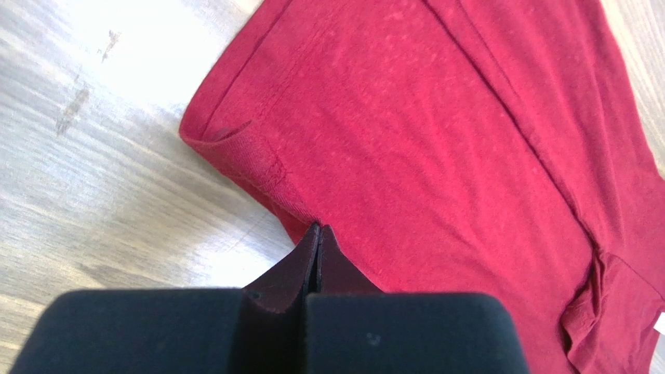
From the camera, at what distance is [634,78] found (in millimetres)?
345

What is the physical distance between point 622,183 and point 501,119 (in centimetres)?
21.5

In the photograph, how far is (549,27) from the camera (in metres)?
0.276

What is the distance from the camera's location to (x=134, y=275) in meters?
0.175

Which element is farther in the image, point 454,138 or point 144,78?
point 454,138

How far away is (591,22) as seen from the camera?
297mm

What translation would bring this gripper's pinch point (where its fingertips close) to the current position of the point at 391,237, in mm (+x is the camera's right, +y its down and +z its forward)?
(47, 14, 96)

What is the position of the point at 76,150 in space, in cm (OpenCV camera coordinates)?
(-11.9, -1.9, 15.4)

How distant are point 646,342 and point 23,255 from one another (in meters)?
0.693

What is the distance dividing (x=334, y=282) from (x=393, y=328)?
5.3 cm

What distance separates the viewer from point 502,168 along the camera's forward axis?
0.282 meters

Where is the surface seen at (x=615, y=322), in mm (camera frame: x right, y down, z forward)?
(358, 166, 425)

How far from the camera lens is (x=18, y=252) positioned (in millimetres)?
151

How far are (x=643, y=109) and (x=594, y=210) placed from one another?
0.126 metres

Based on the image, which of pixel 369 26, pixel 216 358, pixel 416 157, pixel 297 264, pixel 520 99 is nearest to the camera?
pixel 216 358

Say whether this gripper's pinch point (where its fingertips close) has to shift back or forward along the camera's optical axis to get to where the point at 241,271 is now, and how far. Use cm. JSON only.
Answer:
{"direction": "forward", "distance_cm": 5.1}

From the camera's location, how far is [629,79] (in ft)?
1.059

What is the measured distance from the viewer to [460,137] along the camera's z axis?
0.256 m

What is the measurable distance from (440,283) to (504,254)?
0.250 ft

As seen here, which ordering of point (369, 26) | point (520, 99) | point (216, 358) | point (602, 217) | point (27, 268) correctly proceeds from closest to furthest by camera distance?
1. point (216, 358)
2. point (27, 268)
3. point (369, 26)
4. point (520, 99)
5. point (602, 217)

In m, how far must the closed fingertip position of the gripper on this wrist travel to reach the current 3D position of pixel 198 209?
0.076

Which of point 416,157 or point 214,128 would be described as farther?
point 416,157

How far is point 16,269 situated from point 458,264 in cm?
28.0

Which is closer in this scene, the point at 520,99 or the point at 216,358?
the point at 216,358

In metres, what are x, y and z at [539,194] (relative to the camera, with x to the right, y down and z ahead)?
(0.189, 0.002, 0.310)

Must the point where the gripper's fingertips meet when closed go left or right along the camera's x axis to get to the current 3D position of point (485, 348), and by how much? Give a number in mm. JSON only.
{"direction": "right", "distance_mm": 19}

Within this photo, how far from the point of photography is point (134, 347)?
3.0 centimetres
